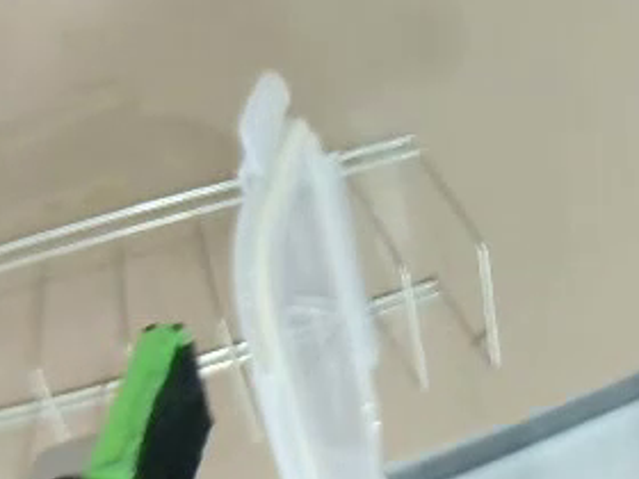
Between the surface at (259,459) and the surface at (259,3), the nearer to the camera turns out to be the surface at (259,3).
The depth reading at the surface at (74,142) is 369 millimetres.
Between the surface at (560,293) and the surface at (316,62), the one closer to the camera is the surface at (316,62).
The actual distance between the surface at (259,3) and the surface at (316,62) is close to 38 millimetres.
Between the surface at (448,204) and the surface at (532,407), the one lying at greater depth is the surface at (532,407).
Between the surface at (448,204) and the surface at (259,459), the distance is 183 millimetres.
